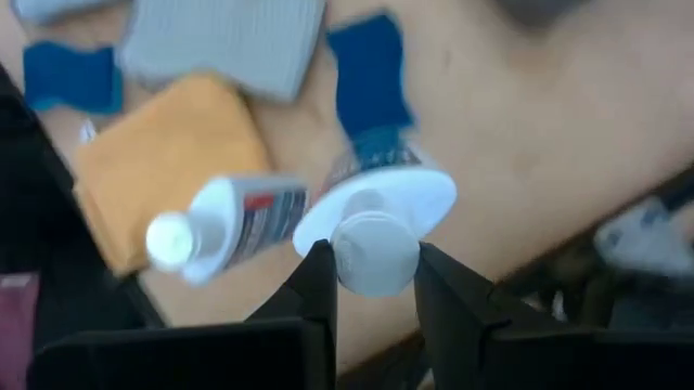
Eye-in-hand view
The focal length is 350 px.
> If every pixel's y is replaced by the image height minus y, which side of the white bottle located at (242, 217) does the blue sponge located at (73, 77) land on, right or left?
left
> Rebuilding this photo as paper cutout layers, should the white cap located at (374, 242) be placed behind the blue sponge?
no
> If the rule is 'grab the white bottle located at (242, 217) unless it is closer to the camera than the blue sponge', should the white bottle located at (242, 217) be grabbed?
no
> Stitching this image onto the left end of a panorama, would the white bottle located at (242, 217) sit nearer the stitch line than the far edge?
no
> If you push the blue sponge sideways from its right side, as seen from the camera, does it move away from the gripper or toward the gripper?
away from the gripper
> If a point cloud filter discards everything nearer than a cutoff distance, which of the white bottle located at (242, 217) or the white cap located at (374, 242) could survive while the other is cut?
the white bottle
